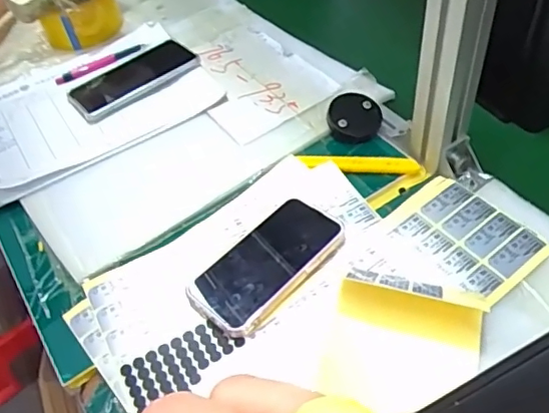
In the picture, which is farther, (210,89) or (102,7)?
(102,7)

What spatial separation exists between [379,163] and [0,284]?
1.329 m

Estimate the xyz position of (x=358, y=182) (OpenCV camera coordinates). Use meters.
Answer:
(0.086, -0.024, 0.578)

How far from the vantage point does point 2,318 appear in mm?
1500

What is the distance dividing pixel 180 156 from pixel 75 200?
126mm

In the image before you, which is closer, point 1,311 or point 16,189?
point 16,189

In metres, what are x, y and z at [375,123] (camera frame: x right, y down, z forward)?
(0.112, -0.092, 0.629)

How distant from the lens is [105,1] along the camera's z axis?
797mm

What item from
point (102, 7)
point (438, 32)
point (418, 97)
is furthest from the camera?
point (102, 7)

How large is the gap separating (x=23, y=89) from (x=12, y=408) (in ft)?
2.850

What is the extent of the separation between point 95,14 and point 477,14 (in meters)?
0.561

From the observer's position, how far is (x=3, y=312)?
61.27 inches

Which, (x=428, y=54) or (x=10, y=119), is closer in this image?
(x=428, y=54)

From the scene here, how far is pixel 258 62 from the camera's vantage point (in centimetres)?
73.7

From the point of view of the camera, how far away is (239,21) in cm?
79.7

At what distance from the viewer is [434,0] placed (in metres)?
0.468

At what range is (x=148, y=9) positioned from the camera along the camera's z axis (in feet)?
2.869

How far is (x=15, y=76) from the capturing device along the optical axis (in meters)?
0.778

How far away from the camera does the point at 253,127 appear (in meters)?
0.652

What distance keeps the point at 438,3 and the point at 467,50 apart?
0.163 ft

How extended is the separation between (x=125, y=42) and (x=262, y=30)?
0.638ft

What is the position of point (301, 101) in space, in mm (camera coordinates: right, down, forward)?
(31, -124, 667)

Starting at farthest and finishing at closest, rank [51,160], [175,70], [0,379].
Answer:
[0,379]
[175,70]
[51,160]
